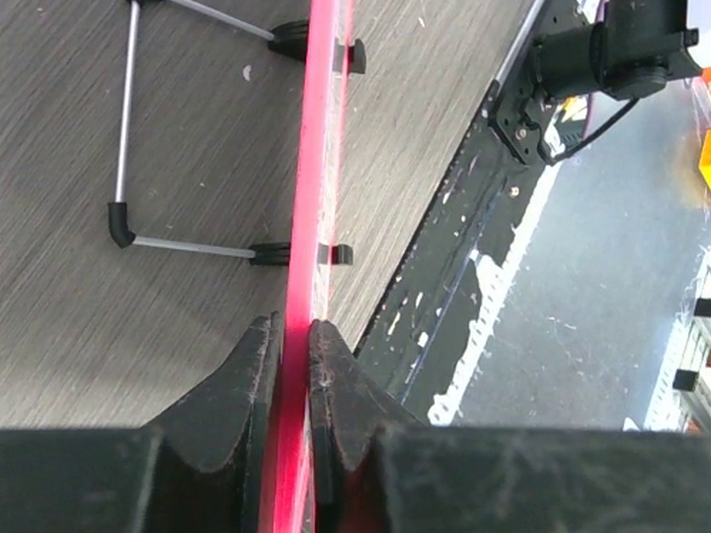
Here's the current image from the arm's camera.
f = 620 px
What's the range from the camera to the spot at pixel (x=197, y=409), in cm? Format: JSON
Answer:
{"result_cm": 8.6}
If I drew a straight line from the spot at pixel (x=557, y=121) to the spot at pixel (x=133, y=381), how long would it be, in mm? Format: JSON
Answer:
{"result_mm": 494}
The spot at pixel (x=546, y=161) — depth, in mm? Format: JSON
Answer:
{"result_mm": 630}
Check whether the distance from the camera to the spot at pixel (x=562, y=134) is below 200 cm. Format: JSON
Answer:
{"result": true}
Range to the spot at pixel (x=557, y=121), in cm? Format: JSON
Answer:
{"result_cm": 64.4}
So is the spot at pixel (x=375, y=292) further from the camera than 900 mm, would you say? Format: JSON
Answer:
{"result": false}
